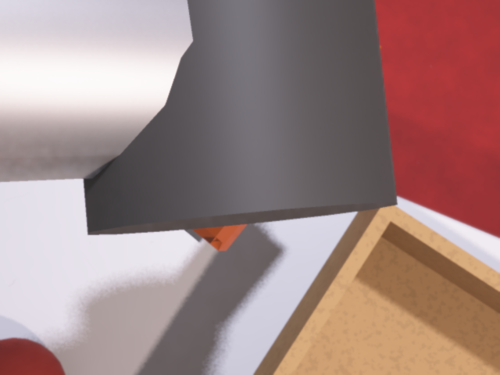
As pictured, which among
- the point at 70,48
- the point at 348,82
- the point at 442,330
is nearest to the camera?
the point at 70,48

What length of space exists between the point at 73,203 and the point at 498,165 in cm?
101.6

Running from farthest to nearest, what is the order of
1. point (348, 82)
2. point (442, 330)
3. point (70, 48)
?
point (442, 330) → point (348, 82) → point (70, 48)

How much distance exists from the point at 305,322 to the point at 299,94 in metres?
0.352

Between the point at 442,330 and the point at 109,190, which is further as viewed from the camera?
the point at 442,330

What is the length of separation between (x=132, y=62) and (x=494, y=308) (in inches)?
19.92

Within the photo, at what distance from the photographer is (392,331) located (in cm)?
61.5

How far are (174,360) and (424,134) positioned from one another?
94.1cm

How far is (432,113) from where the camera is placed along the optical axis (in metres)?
1.440

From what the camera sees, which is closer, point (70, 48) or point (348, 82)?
point (70, 48)

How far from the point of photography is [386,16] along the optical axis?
4.773 ft

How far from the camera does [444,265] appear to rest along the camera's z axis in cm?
54.8

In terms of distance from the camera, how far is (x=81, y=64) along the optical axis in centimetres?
16.2

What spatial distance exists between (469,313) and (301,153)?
48.5 centimetres

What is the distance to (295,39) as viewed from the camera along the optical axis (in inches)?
6.98

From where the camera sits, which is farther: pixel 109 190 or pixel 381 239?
pixel 381 239

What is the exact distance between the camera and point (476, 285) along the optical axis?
0.541 meters

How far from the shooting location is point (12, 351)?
0.557 m

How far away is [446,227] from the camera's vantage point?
62.5 cm

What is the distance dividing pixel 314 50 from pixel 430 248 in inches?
13.98

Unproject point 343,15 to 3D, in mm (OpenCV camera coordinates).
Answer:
(23, -42, 186)

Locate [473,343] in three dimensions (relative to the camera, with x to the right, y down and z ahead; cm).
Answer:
(18.1, 12.6, 61.4)

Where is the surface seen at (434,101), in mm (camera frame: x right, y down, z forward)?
(351, -164, 1442)
